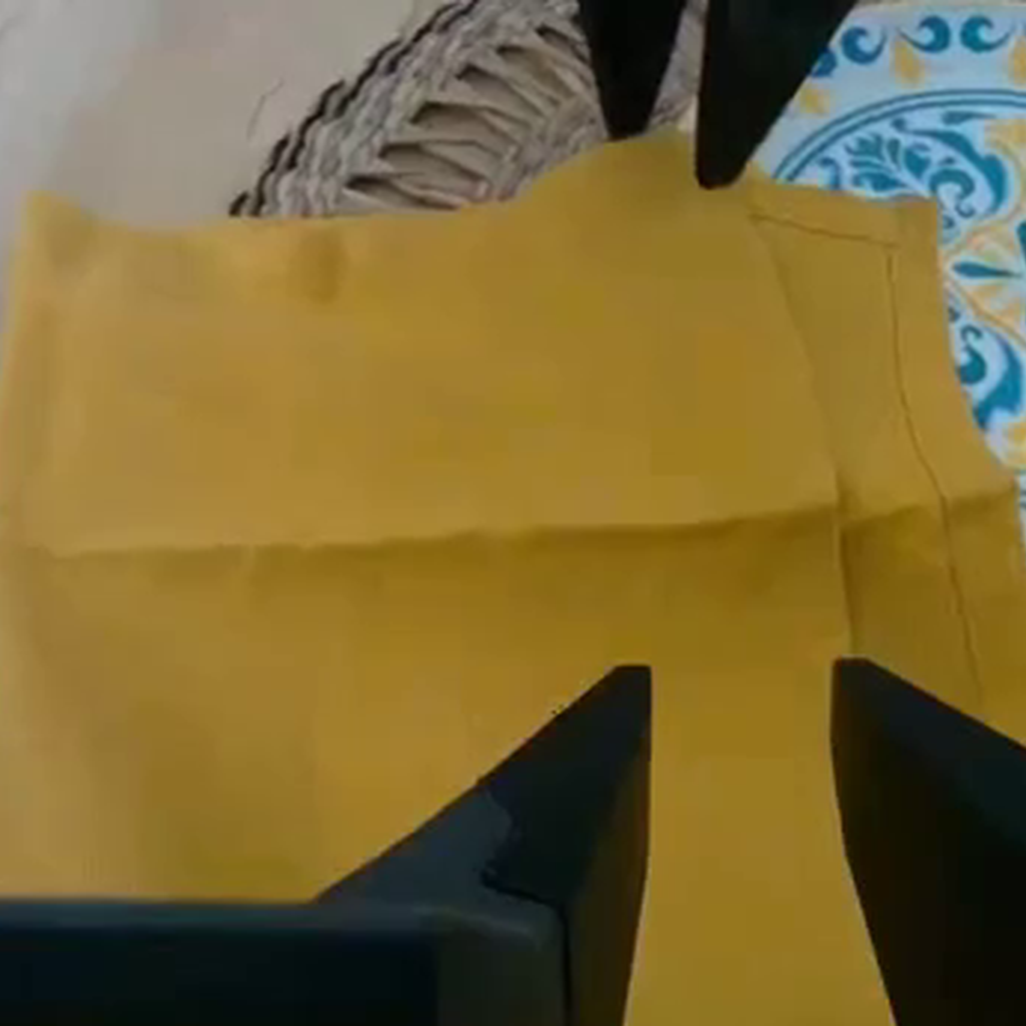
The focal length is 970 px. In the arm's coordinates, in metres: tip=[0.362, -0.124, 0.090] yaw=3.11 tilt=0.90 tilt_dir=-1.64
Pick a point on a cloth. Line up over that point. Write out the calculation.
Cloth: pixel (429, 462)
Spot straight below the gripper: (692, 887)
Offset right in the image ≈ -0.060 m
Offset up in the image ≈ 0.094 m
Image right, in the arm's axes = (cos(yaw), sin(yaw)) = (cos(3.11), sin(3.11)) = (-1.000, 0.032)
Image up, in the arm's axes = (-sin(yaw), cos(yaw)) = (-0.032, -1.000)
Move = offset right · image right + offset up · image up = -0.060 · (-1.000, 0.032) + 0.094 · (-0.032, -1.000) = (0.057, -0.096) m
New position = tip + move = (0.362, -0.124) + (0.057, -0.096) = (0.419, -0.220) m
Length of the move = √(0.057² + (-0.096)²) = 0.112 m
Lined up before moving (within 0.02 m)? 0.112 ≥ 0.02, so no
